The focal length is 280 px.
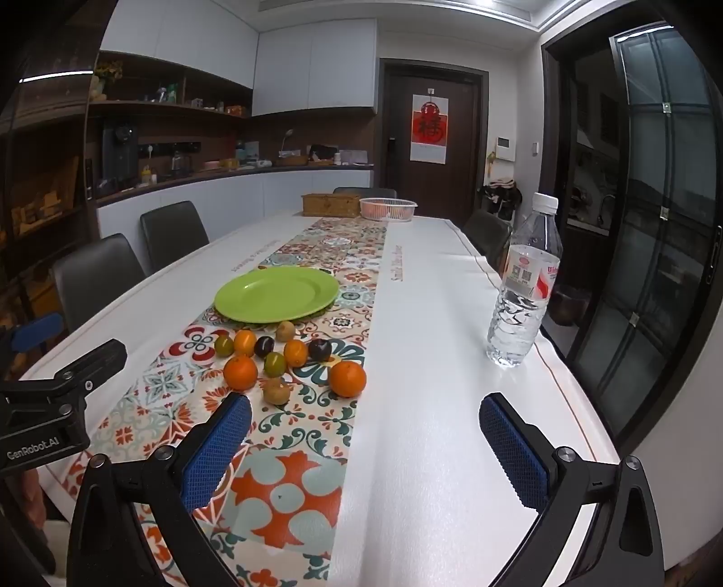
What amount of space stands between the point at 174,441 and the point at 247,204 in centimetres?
197.8

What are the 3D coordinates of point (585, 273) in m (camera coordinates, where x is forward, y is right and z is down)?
(1.783, 1.840, -0.309)

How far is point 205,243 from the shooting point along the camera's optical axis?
4.042ft

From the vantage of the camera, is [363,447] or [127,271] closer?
[363,447]

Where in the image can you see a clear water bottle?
[524, 281]

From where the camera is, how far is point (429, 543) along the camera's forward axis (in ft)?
0.488

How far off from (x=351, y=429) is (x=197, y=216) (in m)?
1.399

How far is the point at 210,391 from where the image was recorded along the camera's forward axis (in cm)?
27.2

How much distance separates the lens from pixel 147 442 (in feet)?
0.635

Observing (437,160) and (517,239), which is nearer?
(517,239)

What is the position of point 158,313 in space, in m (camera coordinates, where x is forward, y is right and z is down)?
(0.416, -0.387, 0.004)

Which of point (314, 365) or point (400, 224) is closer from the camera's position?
point (314, 365)

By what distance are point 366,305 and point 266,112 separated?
2181 millimetres

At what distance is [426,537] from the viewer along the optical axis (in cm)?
15.4

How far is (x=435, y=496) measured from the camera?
0.186m

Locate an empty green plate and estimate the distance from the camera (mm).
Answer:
(277, 294), 482 mm

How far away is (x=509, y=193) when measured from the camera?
1.883 m

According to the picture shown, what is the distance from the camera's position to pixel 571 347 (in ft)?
4.236

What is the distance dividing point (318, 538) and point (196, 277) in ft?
1.974
